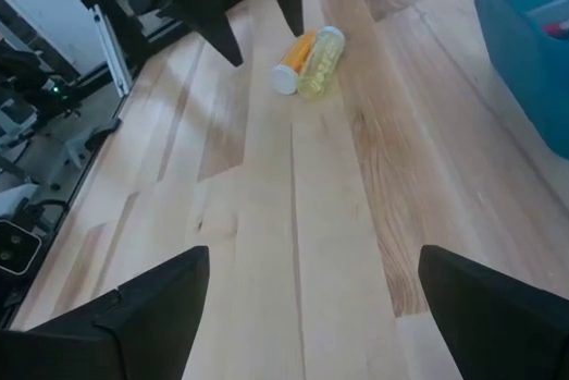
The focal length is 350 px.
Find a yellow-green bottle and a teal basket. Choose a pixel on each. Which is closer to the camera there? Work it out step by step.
Yellow-green bottle: at (318, 70), depth ≈ 29.0 cm
Teal basket: at (565, 76), depth ≈ 11.8 cm
Comparison: 11.8 < 29.0
Closer: teal basket
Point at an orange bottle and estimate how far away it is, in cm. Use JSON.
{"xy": [286, 71], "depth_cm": 29.1}
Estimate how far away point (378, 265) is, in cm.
17.1
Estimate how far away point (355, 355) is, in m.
0.151
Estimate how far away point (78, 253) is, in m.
0.323
